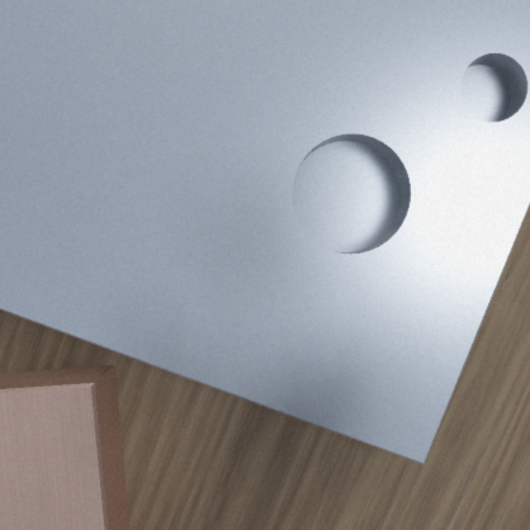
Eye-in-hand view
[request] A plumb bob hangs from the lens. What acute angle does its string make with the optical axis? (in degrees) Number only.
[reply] 3
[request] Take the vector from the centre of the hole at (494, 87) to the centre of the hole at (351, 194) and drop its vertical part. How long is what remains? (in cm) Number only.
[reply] 4.3
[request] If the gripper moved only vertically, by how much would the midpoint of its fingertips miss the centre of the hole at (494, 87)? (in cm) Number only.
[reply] 8.5
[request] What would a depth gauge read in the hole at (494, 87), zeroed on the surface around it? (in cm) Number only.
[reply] 1.2
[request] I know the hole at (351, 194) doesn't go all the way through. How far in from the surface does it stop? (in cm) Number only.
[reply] 1.4
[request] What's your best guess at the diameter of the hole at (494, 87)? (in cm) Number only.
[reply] 1.7
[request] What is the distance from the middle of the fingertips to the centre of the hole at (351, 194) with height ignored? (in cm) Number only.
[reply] 4.4
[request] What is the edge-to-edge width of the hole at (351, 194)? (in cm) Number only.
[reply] 3.0
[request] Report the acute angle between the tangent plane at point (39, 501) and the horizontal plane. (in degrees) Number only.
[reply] 0
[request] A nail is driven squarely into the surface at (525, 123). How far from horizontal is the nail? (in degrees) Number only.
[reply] 90
